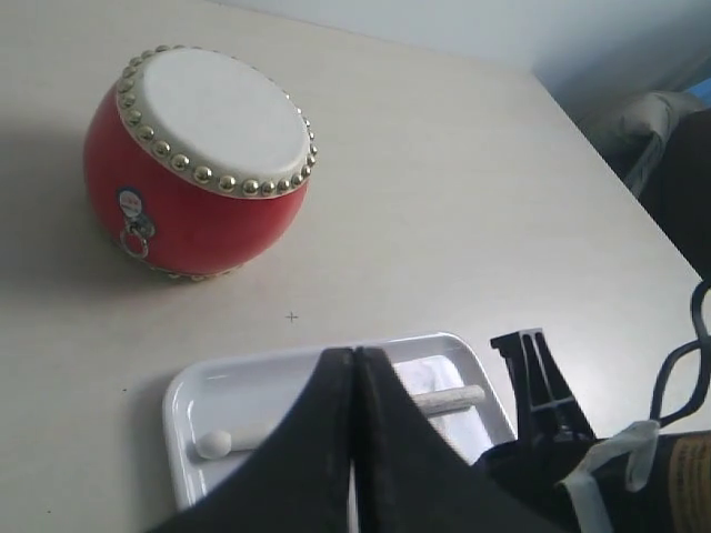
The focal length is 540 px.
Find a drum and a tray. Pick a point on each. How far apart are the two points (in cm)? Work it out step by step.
Drum: pixel (201, 150), depth ~ 29.7 cm
Tray: pixel (230, 393), depth ~ 33.6 cm
Offset in the image plane ~ 14.3 cm
Depth offset = 33.6 - 29.7 = 3.9 cm
Straight-line distance = sqrt(offset in the image plane**2 + depth offset**2) = sqrt(14.3**2 + 3.9**2) = 14.8 cm
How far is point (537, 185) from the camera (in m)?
0.745
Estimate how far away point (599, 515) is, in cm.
23.5
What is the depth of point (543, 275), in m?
0.611
